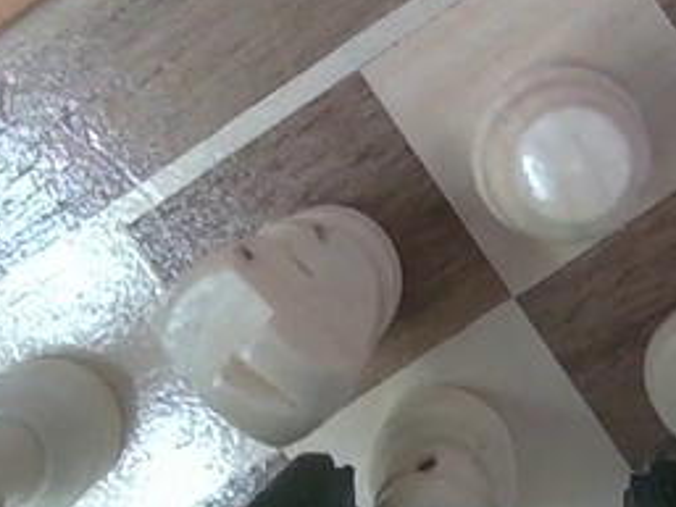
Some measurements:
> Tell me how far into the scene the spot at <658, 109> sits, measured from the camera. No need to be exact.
about 0.11 m
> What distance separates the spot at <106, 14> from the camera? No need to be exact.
about 0.11 m
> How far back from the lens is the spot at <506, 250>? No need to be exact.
about 0.11 m
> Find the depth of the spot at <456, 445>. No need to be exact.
about 0.11 m
